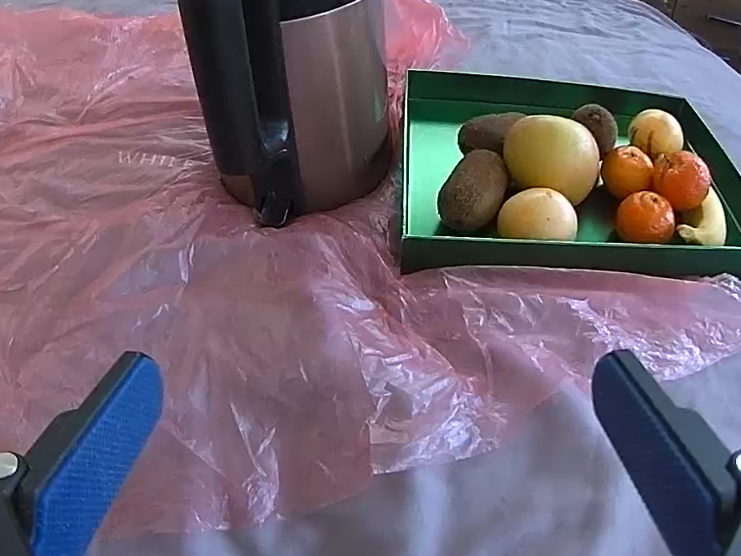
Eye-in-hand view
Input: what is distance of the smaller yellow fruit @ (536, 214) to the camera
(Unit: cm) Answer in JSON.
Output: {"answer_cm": 31.5}
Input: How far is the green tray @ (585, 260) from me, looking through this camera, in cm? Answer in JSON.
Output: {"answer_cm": 30.4}
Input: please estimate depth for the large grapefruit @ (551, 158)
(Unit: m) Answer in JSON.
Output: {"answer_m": 0.338}
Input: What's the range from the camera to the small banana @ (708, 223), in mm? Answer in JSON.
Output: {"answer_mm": 316}
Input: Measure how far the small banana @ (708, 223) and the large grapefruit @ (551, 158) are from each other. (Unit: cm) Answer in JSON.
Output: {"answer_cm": 13.0}
